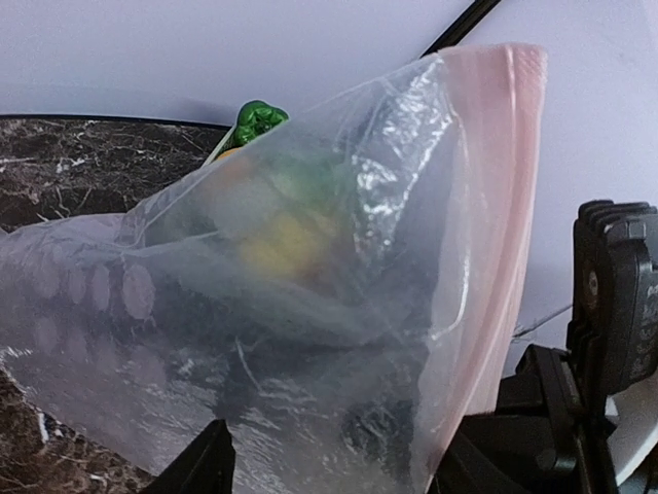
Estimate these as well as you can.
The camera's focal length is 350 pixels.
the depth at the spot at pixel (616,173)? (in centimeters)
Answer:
48.0cm
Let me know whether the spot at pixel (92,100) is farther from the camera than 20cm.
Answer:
Yes
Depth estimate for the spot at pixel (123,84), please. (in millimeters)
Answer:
433mm
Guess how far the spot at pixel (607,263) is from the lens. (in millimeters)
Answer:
70mm
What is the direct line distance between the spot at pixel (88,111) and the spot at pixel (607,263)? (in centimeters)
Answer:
59.8cm
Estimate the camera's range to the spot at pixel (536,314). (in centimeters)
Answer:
61.6cm
